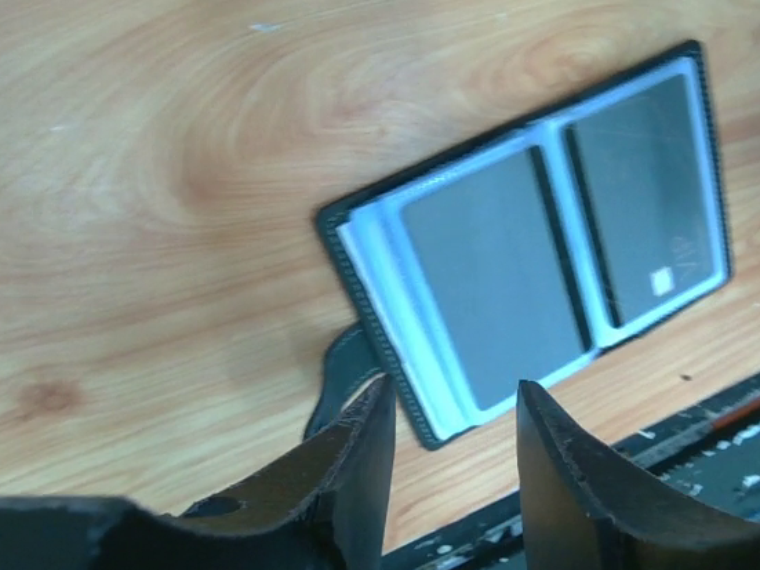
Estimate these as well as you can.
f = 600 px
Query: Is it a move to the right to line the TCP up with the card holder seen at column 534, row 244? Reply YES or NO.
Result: YES
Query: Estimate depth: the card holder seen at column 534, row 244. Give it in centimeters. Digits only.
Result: 21.2
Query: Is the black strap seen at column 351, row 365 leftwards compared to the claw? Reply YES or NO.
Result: YES
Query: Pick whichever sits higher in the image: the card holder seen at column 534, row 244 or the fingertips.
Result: the card holder seen at column 534, row 244
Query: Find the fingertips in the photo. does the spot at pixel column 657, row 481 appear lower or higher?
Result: lower
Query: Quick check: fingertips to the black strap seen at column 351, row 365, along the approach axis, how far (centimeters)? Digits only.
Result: 4.1
